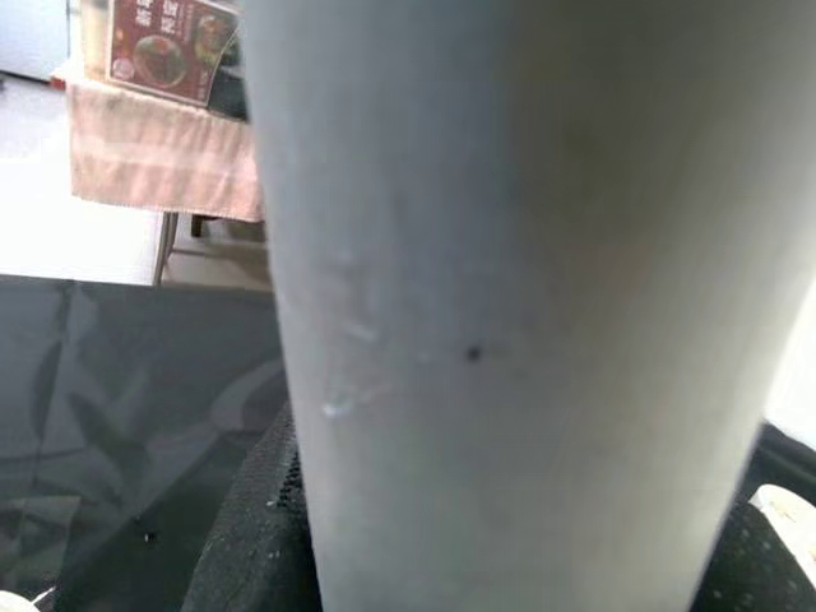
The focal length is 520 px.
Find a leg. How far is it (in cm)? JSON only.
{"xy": [510, 293], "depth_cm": 4.7}
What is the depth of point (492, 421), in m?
0.051
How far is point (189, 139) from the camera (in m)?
0.770
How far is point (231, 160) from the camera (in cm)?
81.5
